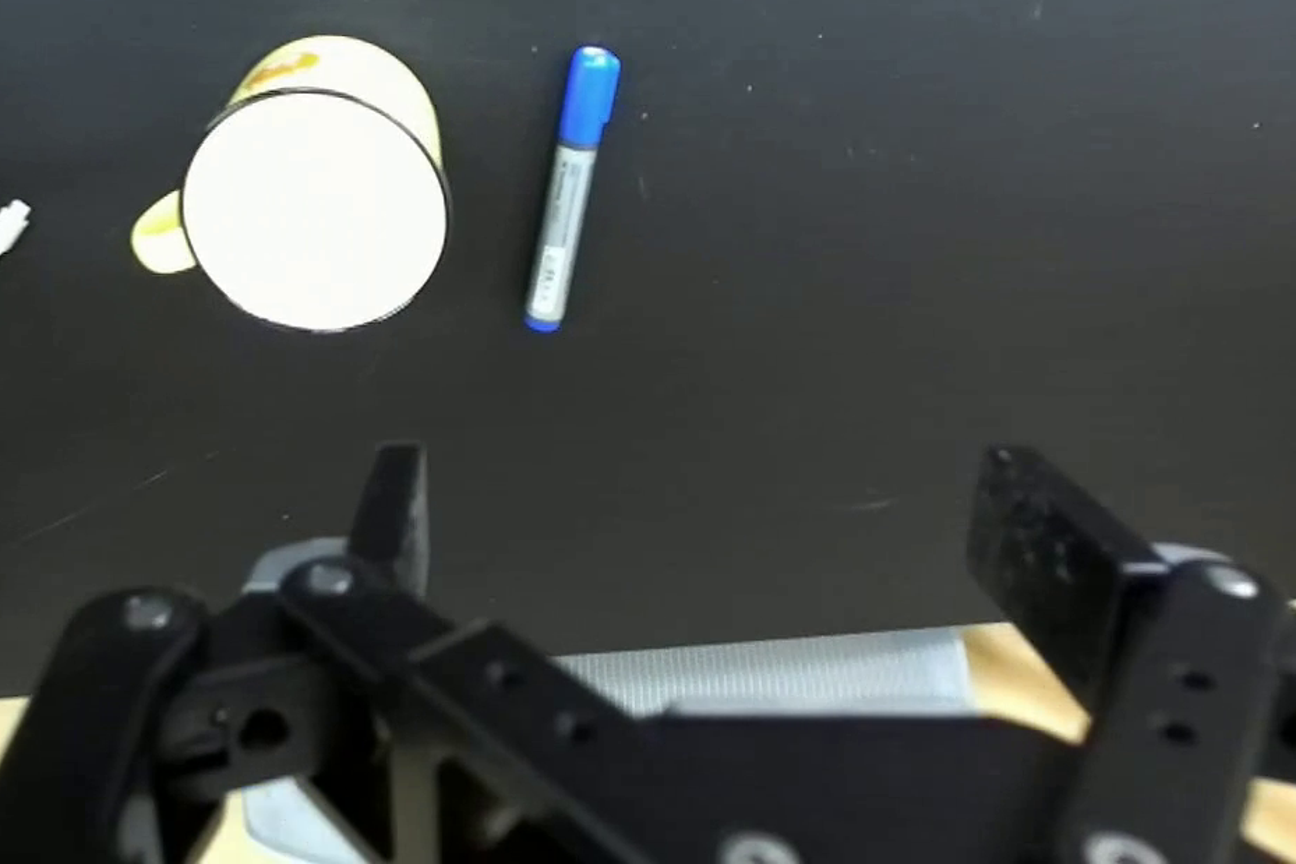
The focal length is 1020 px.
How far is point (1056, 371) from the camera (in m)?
0.540
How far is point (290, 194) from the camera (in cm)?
35.8
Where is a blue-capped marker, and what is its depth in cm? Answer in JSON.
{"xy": [593, 77], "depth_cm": 41.7}
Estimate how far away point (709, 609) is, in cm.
62.0
